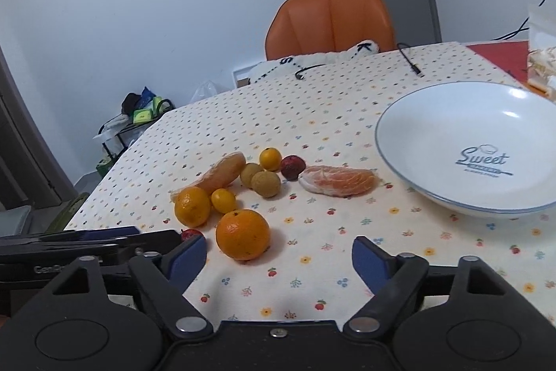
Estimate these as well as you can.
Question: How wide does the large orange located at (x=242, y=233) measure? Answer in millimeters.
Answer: 42 millimetres

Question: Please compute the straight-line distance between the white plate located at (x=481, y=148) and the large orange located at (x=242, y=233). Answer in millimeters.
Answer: 230 millimetres

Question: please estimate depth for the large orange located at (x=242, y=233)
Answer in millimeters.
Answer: 213 millimetres

